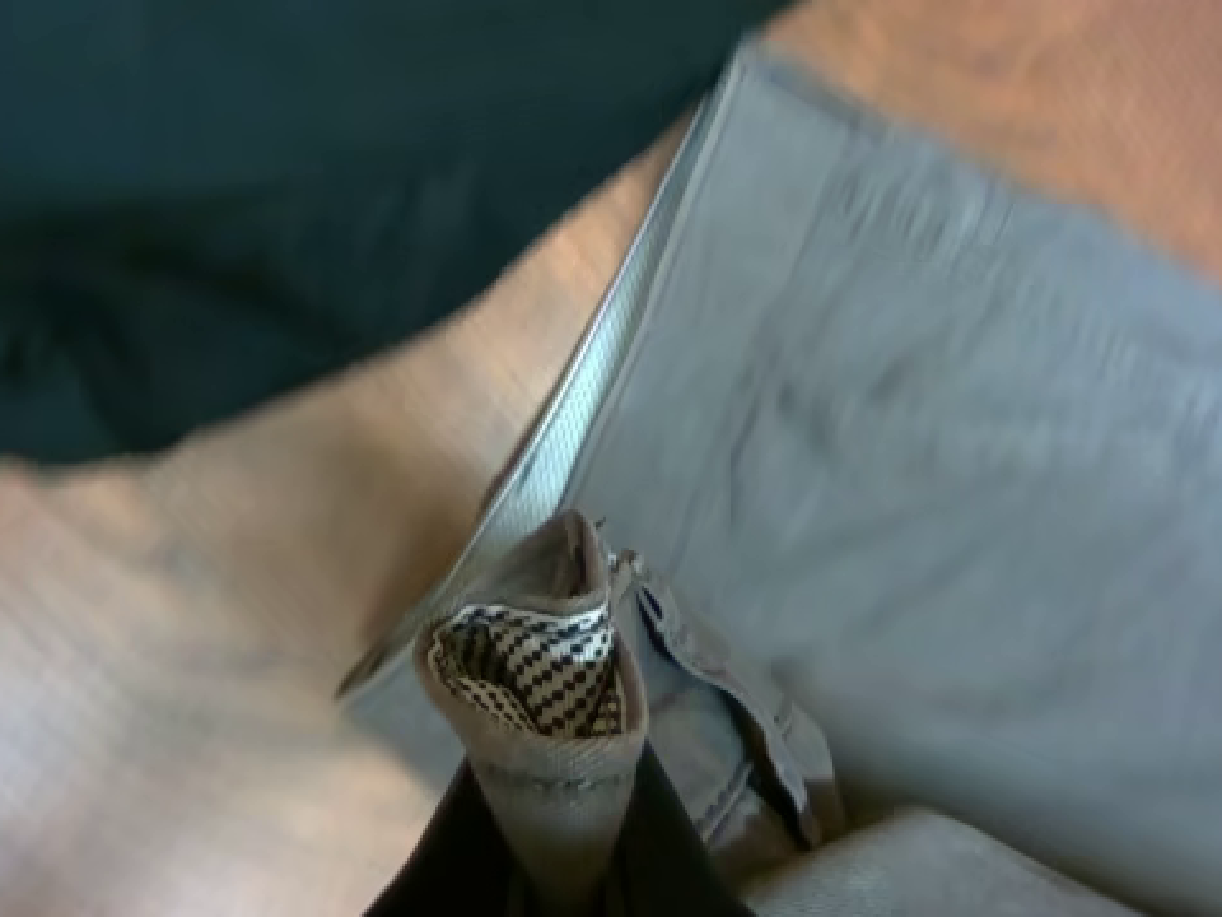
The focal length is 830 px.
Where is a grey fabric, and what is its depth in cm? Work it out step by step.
Location: (994, 480)
Edge pixels: (908, 794), (1167, 260)
Span in pixels = √((1167 - 908)² + (794 - 260)²) = 593 px
Physical span ≈ 19.7 cm
Distance = focal length · physical span / span in pixels = 830 · 19.7 / 593 = 27.6 cm
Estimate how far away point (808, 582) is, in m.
0.254
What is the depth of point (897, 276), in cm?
25.6
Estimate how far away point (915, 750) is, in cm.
26.3
